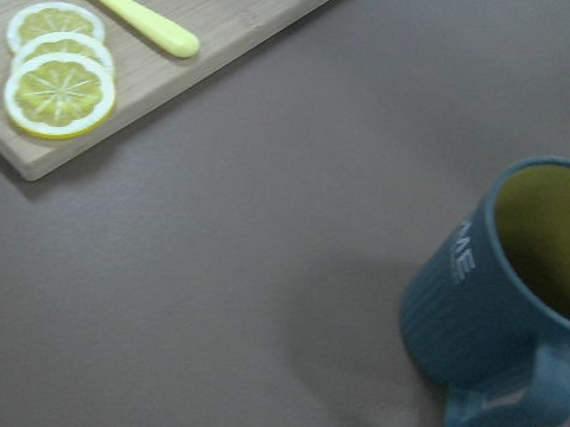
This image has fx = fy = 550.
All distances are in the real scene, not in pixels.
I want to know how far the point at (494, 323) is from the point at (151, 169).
Just about 7.8 inches.
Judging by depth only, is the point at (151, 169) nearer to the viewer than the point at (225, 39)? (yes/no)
Yes
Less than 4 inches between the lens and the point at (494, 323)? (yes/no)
No
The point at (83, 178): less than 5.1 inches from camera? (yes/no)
No
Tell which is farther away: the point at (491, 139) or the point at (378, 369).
The point at (491, 139) is further.
